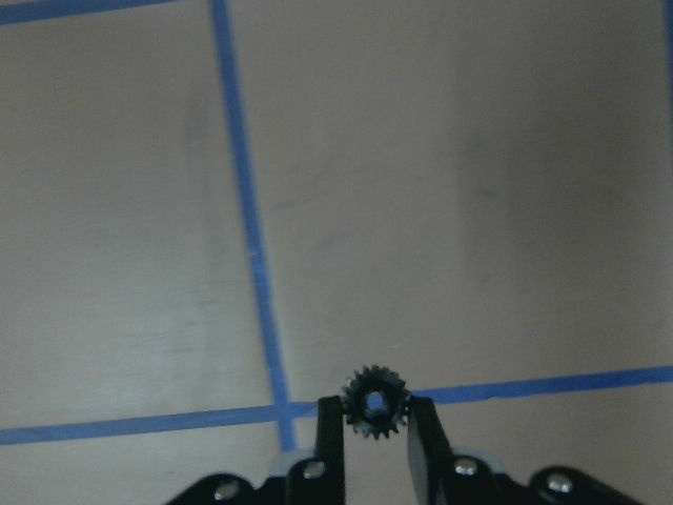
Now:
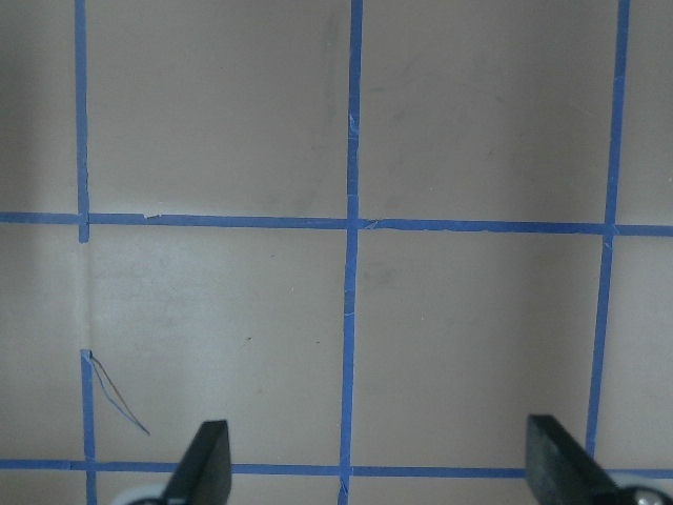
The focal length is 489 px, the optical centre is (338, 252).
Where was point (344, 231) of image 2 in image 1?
[272, 425]
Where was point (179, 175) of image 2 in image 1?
[13, 372]
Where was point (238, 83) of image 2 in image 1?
[70, 227]
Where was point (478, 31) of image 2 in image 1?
[436, 83]
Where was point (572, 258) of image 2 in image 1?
[641, 420]
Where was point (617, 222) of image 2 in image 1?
out of view
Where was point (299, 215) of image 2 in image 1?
[198, 408]
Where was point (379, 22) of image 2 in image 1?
[270, 97]
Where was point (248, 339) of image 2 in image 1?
out of view
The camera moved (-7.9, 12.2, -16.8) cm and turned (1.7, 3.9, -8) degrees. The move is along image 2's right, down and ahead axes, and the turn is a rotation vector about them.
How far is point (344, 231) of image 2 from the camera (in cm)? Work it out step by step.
In image 1: (272, 425)
Lens distortion: small
Without the rotation = (272, 425) rotated by (-1.7, -3.9, 8) degrees = (212, 430)
Shift in y = 430 - 231 = 199 px
Pixels from centre = 430 - 252 = 178 px
Depth = (focal length * move down - pixels from centre * move ahead) / shift = (489 * 12.2 - 178 * (-16.8)) / 199 = (5965.8 - (-2990.4)) / 199 = 8956.2 / 199 = 45.0 cm
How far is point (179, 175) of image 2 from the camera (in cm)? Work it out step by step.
In image 1: (13, 372)
Lens distortion: small
Without the rotation = (13, 372) rotated by (-1.7, -3.9, 8) degrees = (-55, 342)
Shift in x = -55 - 179 = -234 px
Pixels from centre = -55 - 338 = -393 px
Depth = (focal length * move right - pixels from centre * move ahead) / shift = (489 * (-7.9) - (-393) * (-16.8)) / (-234) = (-3863.1 - 6602.4) / (-234) = -10465.5 / (-234) = 44.7 cm
